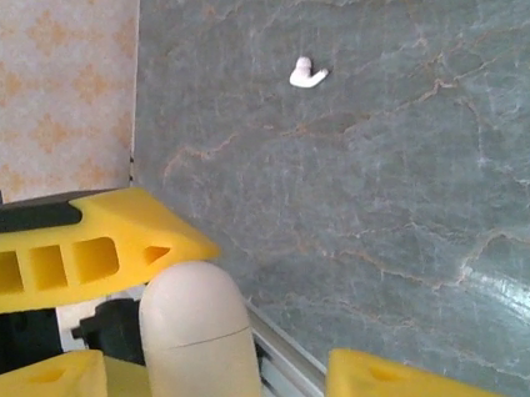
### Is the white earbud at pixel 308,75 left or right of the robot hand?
Right for the white earbud at pixel 308,75.

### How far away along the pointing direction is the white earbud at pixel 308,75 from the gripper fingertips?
12 inches forward.

